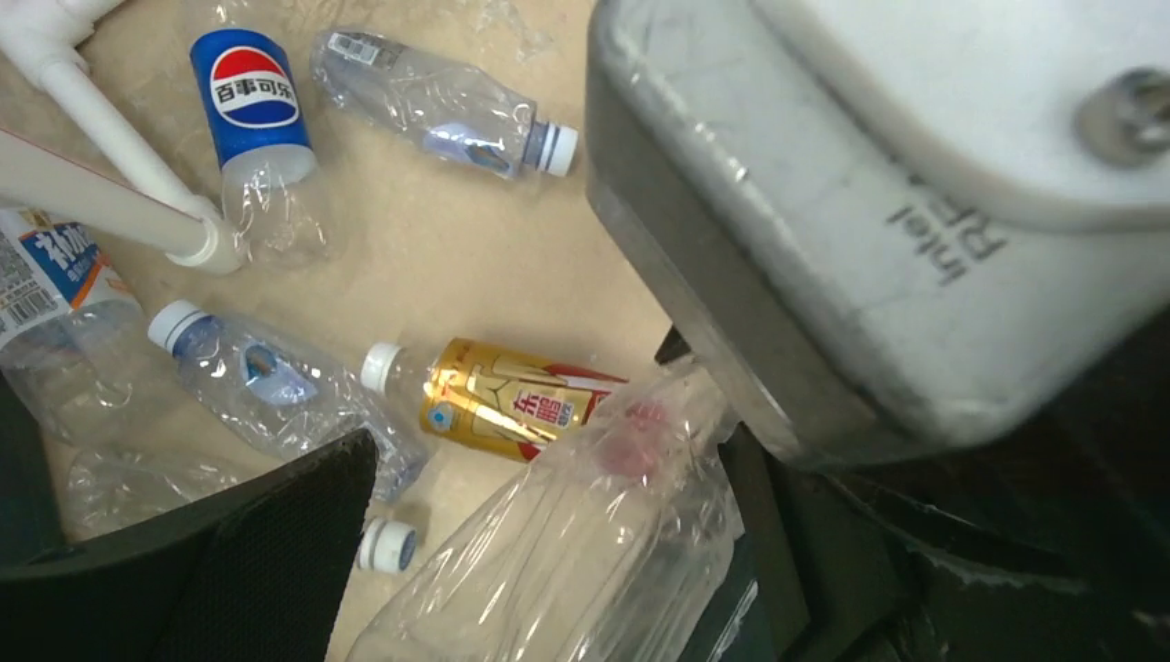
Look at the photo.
Input: I'm curious how wide the bottle at pixel column 424, row 95 is. (in inches) Round it. Leave out the unit.
Output: 2
Input: What length does the bottle at pixel column 424, row 95 have? (in inches) Round it. Leave out the unit.
Output: 7
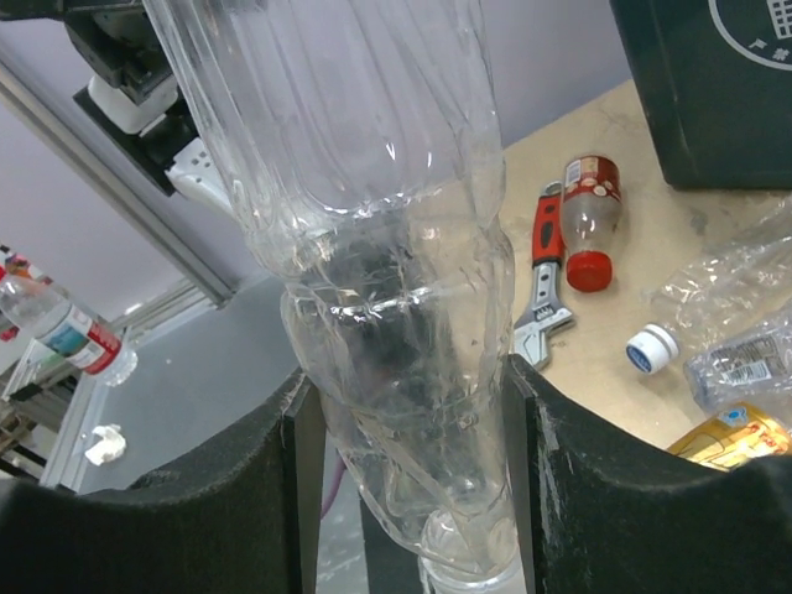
Input: I'm curious how wide the small red-labelled bottle at pixel column 590, row 210 is. (in inches) Round it. Leave out the unit.
Output: 2
